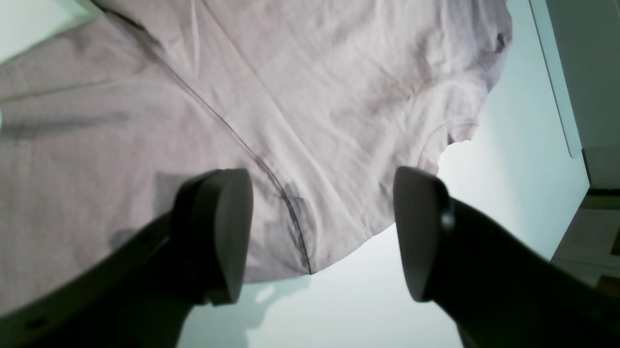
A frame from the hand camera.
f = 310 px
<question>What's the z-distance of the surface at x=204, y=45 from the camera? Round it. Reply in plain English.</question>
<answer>About 24 cm from the camera.</answer>
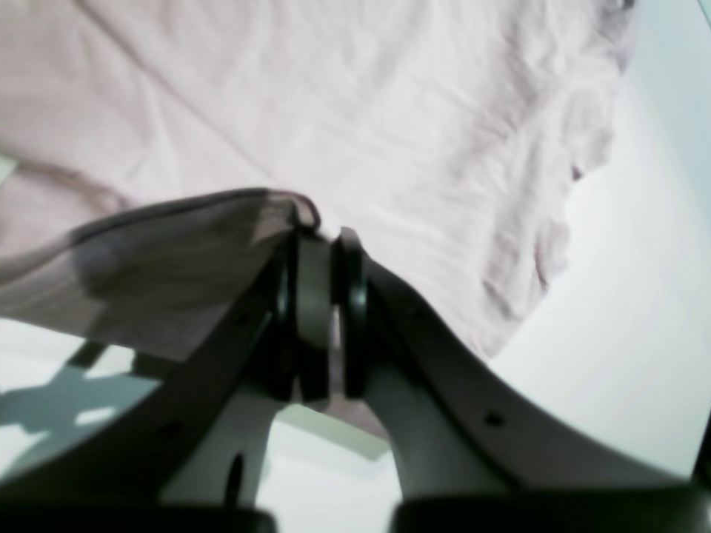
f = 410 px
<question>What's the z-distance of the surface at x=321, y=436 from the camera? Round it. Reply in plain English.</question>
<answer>About 23 cm from the camera.</answer>
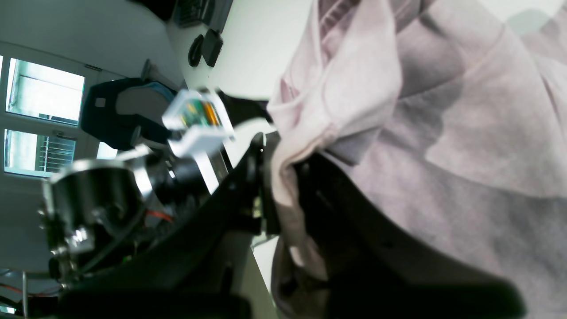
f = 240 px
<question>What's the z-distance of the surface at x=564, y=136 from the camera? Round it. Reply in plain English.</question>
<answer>About 16 cm from the camera.</answer>
